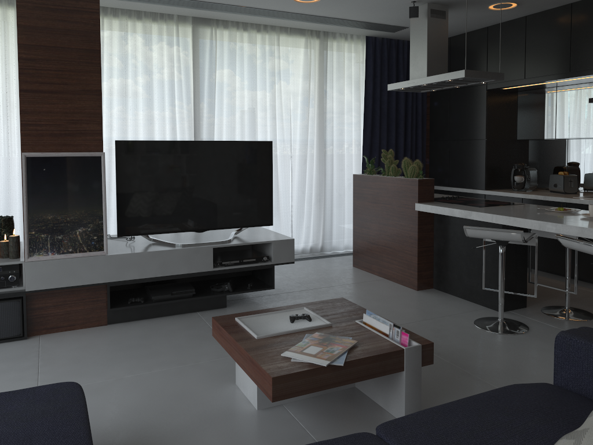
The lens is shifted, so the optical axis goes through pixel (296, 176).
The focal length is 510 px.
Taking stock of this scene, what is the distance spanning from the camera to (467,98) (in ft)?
19.2

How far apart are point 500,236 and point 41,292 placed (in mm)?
3015

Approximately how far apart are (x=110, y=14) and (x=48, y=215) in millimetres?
2375

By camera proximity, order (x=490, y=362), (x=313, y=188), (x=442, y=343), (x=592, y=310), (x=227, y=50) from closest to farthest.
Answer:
(x=490, y=362), (x=442, y=343), (x=592, y=310), (x=227, y=50), (x=313, y=188)

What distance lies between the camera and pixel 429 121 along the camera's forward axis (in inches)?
255

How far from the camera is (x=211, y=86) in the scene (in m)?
5.28

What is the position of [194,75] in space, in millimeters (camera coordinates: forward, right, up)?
(5247, -1042, 1038)

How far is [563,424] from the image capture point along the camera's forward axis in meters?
1.65

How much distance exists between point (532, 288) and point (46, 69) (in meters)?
4.20

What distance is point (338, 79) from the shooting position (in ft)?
19.6

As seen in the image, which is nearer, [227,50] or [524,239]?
[524,239]

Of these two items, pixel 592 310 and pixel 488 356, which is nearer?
pixel 488 356

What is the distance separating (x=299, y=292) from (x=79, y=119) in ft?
7.31

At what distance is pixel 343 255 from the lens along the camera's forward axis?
5852 mm

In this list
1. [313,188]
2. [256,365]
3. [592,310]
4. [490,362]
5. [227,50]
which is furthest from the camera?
[313,188]

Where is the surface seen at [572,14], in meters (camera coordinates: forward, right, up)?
(4.68, 2.52, 1.49)

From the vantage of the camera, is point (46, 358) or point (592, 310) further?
point (592, 310)

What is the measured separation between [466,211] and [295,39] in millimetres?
2916

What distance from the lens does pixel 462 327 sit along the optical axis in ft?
11.5

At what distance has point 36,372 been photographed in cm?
281

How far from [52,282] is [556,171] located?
5.05 m

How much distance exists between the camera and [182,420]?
2305 millimetres

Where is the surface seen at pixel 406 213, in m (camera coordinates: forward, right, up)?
(4.50, 0.97, -0.32)
